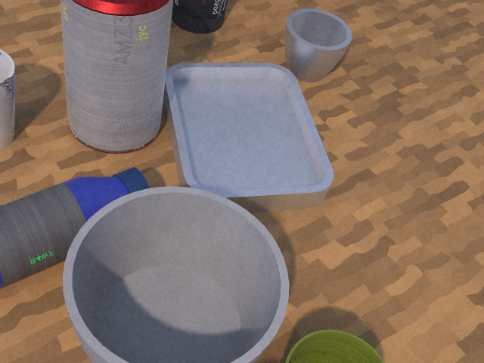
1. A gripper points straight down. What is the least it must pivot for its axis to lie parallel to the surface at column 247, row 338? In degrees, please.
13 degrees
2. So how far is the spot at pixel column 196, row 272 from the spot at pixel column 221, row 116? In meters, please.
0.14 metres
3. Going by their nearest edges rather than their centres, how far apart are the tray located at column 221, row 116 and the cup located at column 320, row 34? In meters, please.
0.01 metres
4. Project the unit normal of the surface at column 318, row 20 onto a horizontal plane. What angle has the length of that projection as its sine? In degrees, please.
83 degrees
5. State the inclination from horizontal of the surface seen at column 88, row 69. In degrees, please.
90 degrees
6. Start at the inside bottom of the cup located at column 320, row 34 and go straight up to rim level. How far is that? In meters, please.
0.04 metres
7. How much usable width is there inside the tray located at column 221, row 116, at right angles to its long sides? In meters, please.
0.09 metres
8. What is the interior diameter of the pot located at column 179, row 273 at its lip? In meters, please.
0.10 metres
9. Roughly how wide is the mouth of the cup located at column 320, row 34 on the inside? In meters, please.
0.05 metres
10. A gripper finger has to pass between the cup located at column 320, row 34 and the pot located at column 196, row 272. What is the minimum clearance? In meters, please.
0.19 metres
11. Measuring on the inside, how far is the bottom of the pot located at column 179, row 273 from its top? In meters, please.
0.06 metres
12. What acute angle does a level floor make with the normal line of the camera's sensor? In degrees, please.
49 degrees
